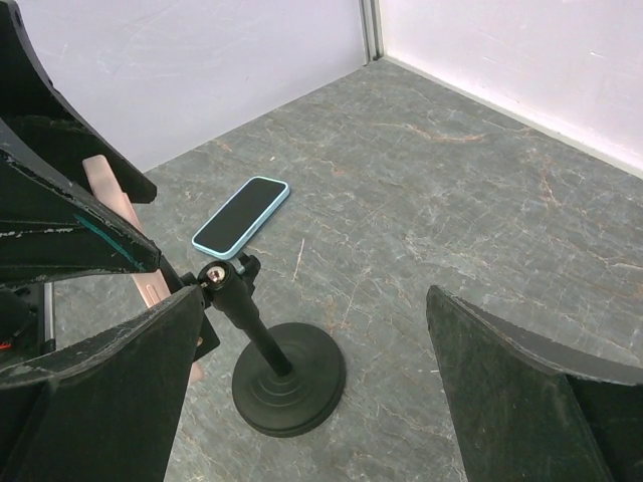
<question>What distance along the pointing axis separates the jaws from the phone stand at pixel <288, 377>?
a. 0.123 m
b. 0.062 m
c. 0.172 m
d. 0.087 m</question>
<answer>b.</answer>
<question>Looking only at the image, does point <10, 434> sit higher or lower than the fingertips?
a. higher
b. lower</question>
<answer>b.</answer>
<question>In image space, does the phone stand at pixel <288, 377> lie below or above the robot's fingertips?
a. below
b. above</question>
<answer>a.</answer>
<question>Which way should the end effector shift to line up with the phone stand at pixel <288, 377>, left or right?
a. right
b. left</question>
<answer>b.</answer>
